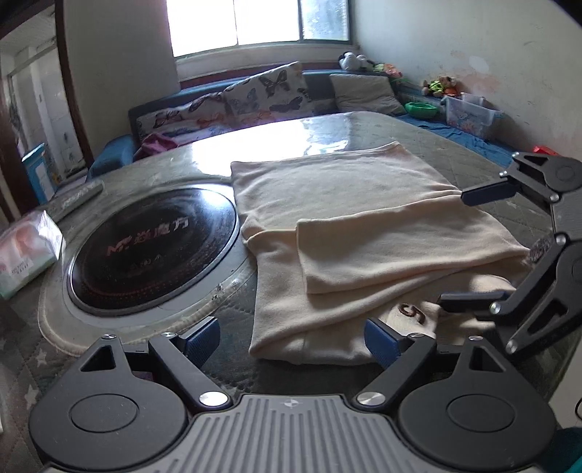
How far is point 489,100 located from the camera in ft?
4.784

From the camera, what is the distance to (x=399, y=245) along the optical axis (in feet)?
0.746

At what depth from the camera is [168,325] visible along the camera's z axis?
7.81 inches

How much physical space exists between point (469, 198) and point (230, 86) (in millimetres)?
1878

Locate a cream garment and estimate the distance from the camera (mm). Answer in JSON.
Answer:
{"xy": [364, 233], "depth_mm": 240}

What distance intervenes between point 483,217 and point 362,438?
285mm

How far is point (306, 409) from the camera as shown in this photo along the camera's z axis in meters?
0.057

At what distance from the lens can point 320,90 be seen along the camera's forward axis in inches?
74.94

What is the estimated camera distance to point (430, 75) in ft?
6.113

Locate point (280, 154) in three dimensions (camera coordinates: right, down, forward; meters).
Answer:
(-0.022, -0.173, 0.440)

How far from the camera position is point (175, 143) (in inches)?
53.12

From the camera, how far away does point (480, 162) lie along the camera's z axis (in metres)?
0.414

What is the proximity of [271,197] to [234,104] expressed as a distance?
1691mm

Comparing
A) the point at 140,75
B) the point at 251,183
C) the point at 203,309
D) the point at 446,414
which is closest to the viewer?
the point at 446,414

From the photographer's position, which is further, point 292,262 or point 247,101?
point 247,101

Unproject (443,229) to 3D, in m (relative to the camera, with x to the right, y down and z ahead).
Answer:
(0.150, -0.027, 0.239)

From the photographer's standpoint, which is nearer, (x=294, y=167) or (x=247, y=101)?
(x=294, y=167)

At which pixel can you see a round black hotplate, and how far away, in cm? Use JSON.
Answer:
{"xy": [153, 247], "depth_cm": 27.9}

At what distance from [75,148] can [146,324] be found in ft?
14.243
